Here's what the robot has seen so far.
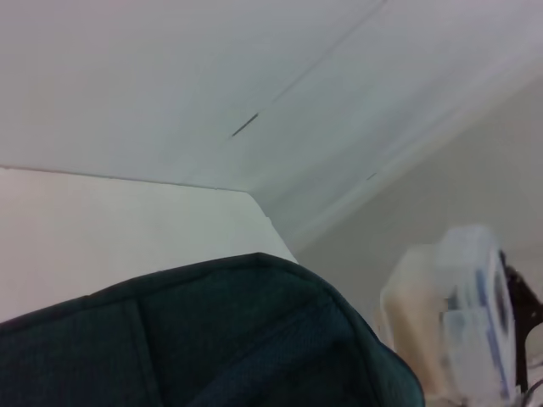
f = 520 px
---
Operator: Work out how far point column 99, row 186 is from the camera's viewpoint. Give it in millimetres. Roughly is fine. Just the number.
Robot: 549
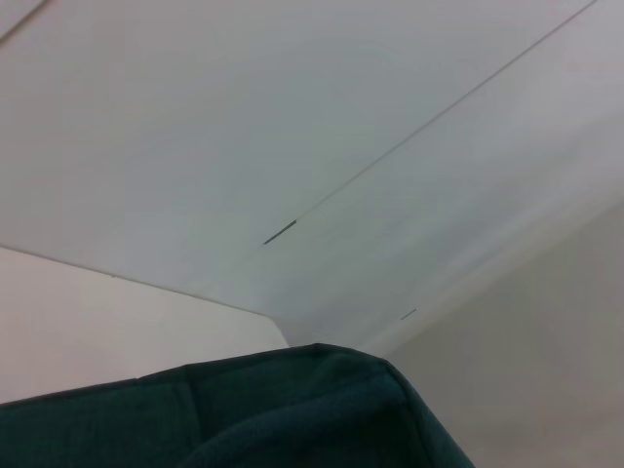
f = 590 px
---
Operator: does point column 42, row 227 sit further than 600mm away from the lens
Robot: No.
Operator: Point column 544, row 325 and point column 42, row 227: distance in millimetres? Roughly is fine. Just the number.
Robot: 1374
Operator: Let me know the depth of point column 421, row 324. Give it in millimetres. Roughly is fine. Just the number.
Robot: 1505
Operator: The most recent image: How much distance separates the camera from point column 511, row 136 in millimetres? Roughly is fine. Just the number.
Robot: 732
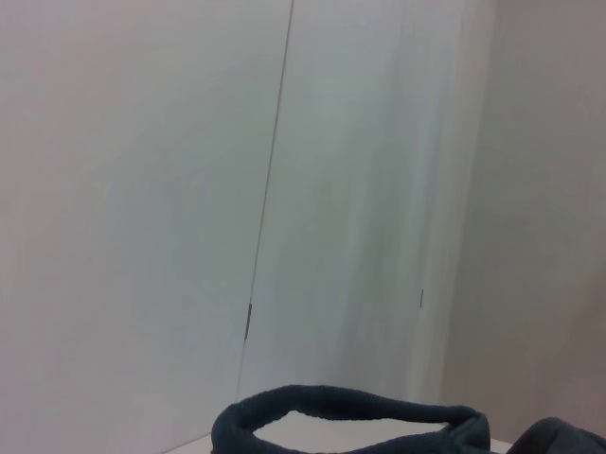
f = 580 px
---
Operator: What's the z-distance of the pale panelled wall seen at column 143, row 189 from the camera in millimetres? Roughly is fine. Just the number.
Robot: 505
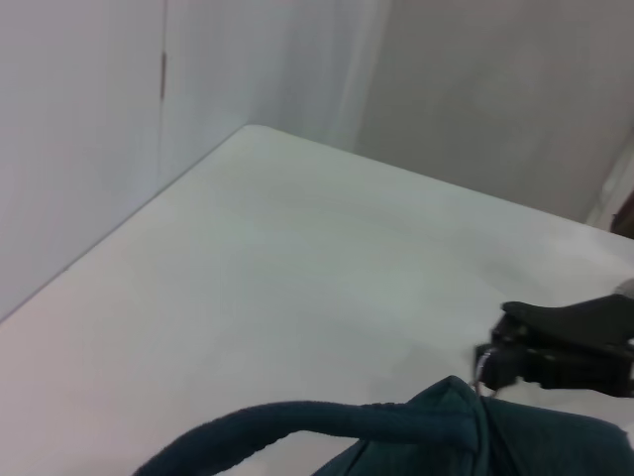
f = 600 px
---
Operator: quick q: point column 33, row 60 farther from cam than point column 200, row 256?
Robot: No.
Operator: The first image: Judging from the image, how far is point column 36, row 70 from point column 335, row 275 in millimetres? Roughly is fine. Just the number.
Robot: 1444
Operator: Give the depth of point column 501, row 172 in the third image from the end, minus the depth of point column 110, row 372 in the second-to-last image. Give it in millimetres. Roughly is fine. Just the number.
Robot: 320
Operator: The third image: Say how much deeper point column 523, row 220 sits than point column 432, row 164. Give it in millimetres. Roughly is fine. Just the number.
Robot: 332
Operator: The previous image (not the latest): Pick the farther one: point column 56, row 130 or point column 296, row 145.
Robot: point column 296, row 145
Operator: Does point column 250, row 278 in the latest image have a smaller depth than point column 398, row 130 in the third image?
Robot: Yes.
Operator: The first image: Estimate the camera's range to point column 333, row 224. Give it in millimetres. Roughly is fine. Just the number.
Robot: 1659
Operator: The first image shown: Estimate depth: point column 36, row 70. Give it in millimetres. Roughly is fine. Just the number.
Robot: 374
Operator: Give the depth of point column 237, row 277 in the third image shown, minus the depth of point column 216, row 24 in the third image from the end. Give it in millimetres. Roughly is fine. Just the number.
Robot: 293
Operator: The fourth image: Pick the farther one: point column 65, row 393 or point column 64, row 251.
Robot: point column 64, row 251
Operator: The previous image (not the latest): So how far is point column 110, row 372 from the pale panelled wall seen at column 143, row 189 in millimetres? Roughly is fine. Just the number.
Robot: 161
